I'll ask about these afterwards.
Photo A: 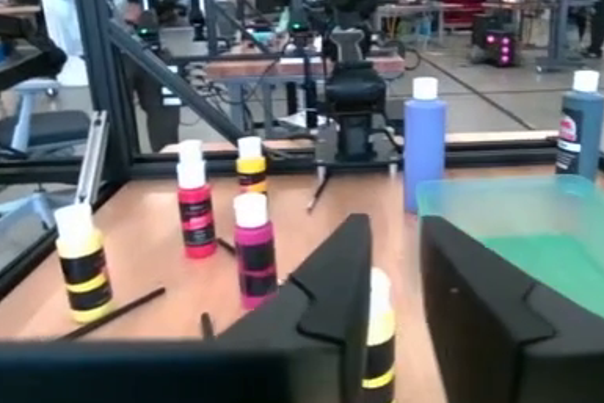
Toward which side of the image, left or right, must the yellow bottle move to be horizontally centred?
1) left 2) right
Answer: 2
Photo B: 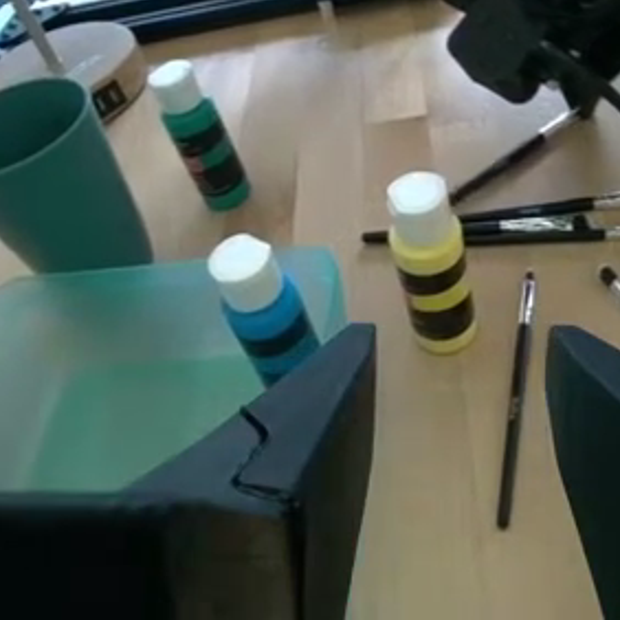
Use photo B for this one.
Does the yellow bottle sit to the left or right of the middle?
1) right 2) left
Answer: 1
